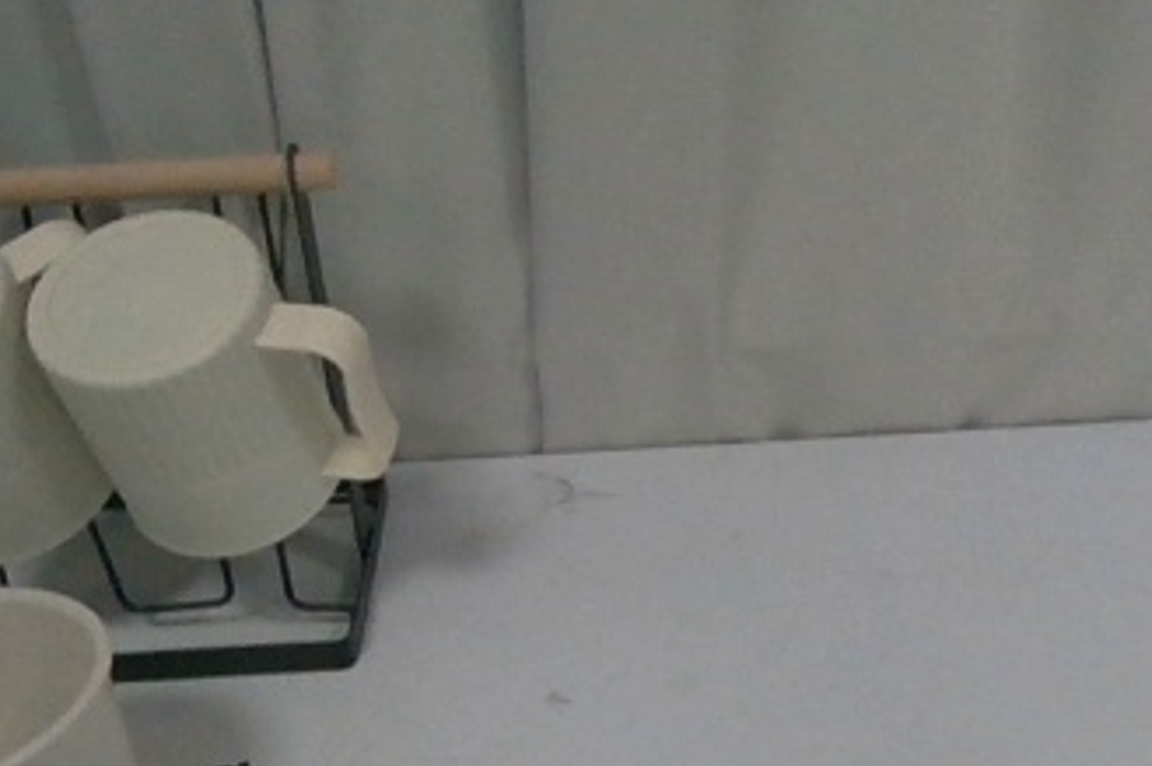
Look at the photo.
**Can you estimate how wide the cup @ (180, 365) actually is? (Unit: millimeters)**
roughly 85 millimeters

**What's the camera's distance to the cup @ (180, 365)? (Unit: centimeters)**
roughly 41.4 centimeters

